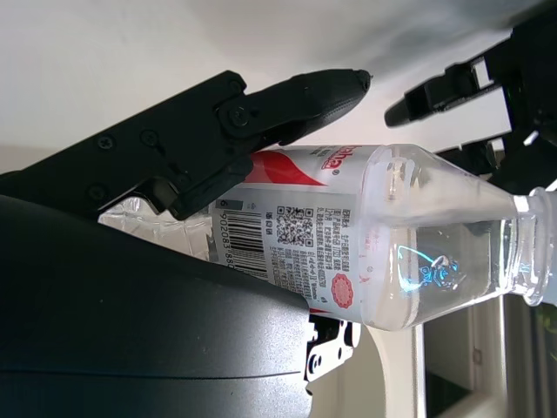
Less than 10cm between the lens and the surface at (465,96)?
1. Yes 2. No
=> 2
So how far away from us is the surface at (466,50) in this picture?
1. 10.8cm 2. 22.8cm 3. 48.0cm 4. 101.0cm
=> 2
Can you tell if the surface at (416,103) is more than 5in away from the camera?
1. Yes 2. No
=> 1
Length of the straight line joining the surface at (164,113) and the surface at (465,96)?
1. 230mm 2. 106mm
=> 1
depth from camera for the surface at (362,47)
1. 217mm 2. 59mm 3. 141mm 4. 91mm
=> 1
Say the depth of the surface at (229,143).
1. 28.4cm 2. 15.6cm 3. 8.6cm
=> 3
